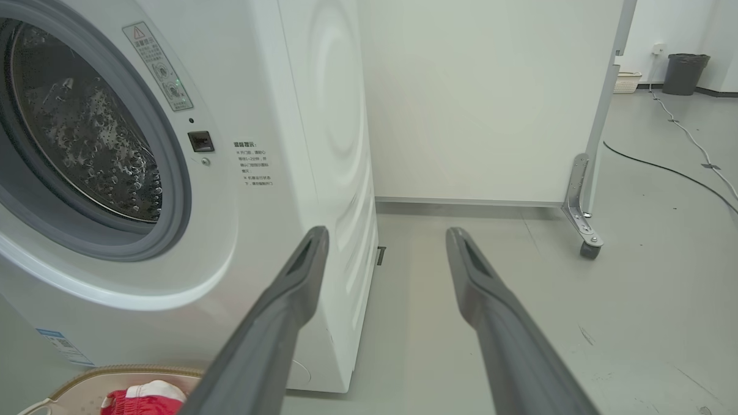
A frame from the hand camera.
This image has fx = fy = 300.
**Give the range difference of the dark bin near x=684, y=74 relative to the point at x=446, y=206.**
95.5 cm

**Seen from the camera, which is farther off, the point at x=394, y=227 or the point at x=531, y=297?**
the point at x=394, y=227

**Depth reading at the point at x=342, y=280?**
45.4 cm

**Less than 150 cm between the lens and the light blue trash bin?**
The camera can't see the light blue trash bin from here.

